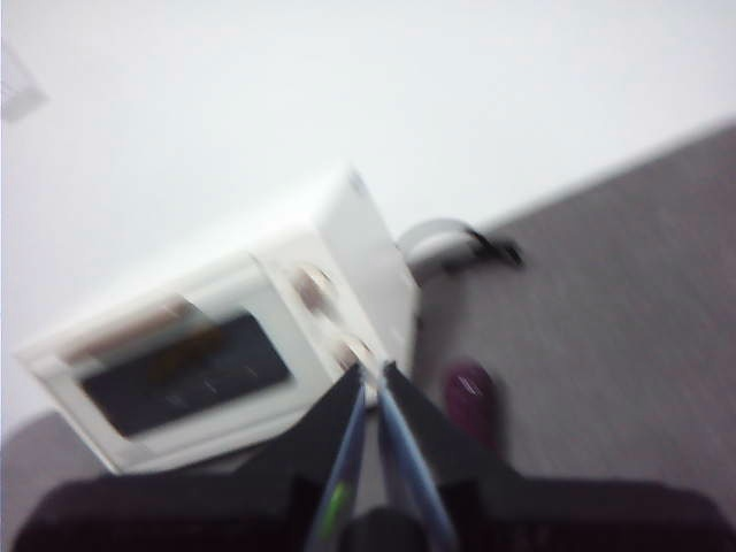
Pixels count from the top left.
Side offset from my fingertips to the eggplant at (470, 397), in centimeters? Estimate: 7.6 cm right.
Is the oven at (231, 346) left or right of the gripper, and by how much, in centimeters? About 13.6 cm left.
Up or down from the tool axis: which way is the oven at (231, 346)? It's down in the gripper's frame.
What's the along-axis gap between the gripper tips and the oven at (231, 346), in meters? 0.314 m along the approach axis.
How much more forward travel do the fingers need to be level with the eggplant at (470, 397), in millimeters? 236 mm ahead.
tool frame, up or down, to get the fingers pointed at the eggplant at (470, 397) Move the gripper down.
